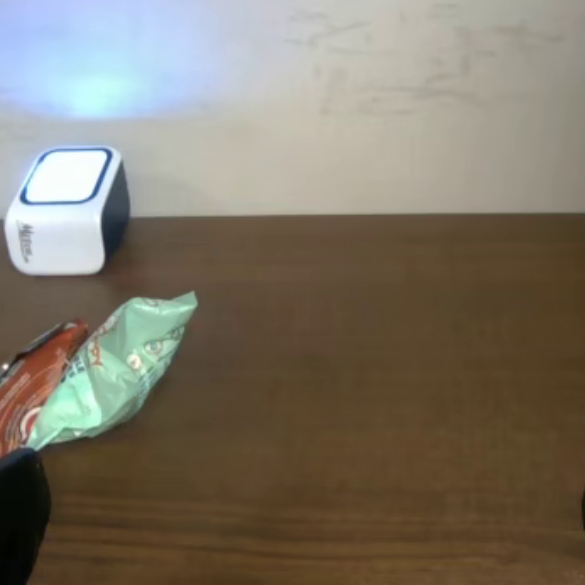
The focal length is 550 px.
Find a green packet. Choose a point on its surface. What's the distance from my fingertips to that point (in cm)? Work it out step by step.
Where the fingertips would meet: pixel (311, 480), depth ~ 9.5 cm
Green packet: pixel (120, 362), depth ~ 33.2 cm
Ahead = object depth - fingertip depth = 33.2 - 9.5 = 23.7 cm
Right of the fingertips ~ -11.6 cm
Down from the fingertips ~ 1.6 cm
Straight-line distance = sqrt(ahead**2 + right**2 + down**2) = sqrt(23.7**2 + (-11.6)**2 + 1.6**2) = 26.4 cm
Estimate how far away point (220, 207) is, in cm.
63.5
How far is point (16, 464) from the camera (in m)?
0.086
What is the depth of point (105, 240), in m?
0.519
